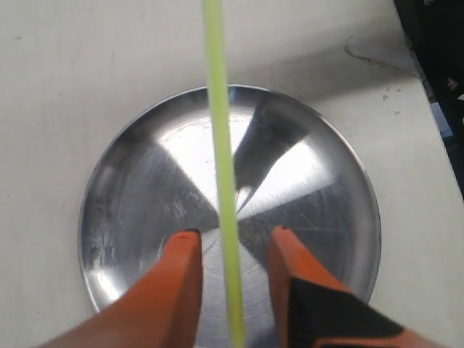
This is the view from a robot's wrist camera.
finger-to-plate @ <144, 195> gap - 0.230 metres.
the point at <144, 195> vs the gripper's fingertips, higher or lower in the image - Higher.
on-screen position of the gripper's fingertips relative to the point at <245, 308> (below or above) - Above.
